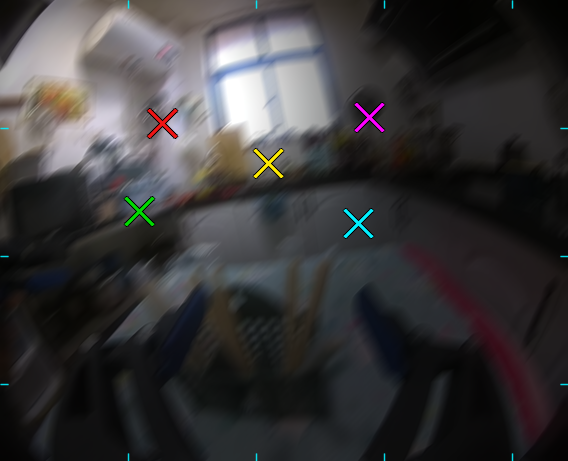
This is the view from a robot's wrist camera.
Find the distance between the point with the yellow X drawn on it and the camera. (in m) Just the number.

1.80

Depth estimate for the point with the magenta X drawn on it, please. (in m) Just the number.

1.56

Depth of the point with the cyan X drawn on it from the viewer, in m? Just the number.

1.30

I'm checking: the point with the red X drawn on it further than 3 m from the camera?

nope

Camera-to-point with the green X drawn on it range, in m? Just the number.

1.03

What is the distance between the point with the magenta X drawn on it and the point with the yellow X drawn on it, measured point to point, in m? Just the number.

0.97

